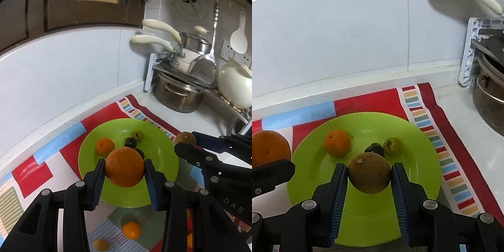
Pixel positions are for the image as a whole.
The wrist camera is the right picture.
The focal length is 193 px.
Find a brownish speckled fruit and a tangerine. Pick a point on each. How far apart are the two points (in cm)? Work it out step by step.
Brownish speckled fruit: at (369, 173), depth: about 11.2 cm
Tangerine: at (338, 142), depth: about 27.8 cm
Offset in the image plane: about 4.5 cm
Depth offset = 27.8 - 11.2 = 16.6 cm
Straight-line distance = sqrt(offset in the image plane^2 + depth offset^2) = sqrt(4.5^2 + 16.6^2) = 17.2 cm
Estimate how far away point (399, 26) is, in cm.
31.7
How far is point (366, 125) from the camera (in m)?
0.327
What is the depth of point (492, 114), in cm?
29.5
